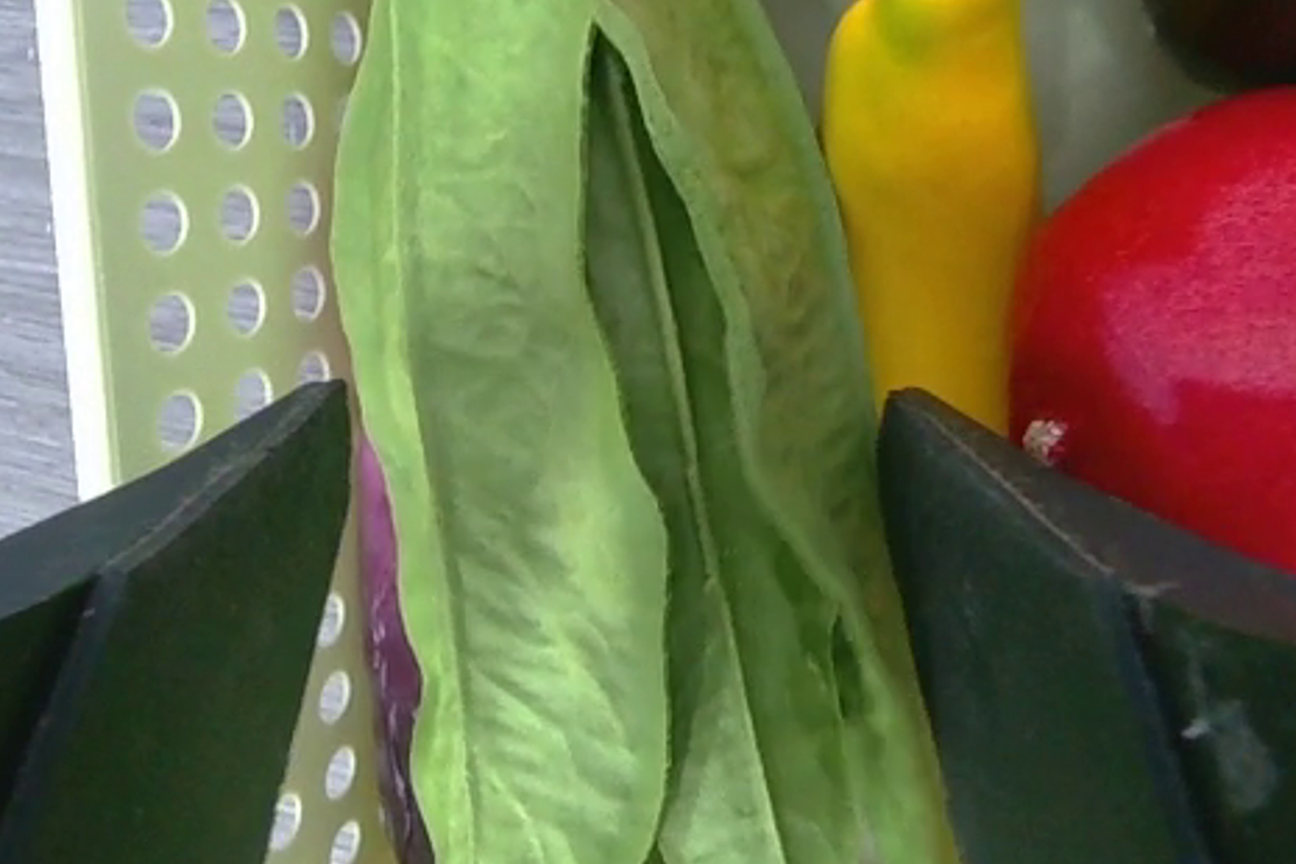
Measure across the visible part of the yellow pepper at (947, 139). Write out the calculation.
True span ≈ 2.7 cm
Edge pixels: (823, 139), (1035, 139)
Span in pixels = 1035 − 823 = 212 px
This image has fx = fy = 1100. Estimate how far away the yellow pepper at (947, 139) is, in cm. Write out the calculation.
Depth = focal length × true span / span in pixels = 1100 × 2.7 / 212 = 14.0 cm
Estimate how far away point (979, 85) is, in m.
0.13
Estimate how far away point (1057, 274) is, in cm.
13.3
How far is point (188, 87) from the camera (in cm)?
16.1
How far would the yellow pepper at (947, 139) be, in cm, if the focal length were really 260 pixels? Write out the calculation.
Depth = focal length × true span / span in pixels = 260 × 2.7 / 212 = 3.3 cm
